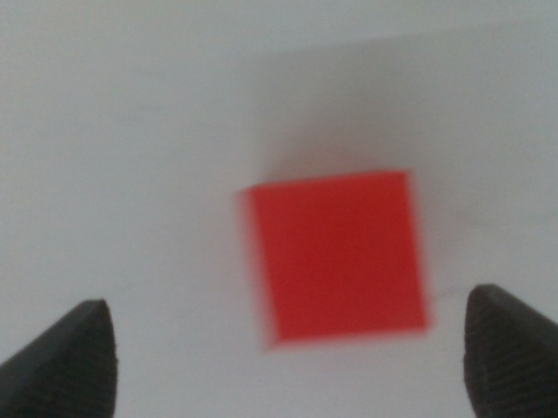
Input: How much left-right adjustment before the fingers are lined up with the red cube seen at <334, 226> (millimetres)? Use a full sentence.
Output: The sideways correction needed to align the end effector with the red cube seen at <334, 226> is 12 mm right.
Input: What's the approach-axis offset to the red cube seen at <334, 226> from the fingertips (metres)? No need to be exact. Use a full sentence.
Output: Measured along the approach axis, the fingertips are short of the red cube seen at <334, 226> by 0.06 m.
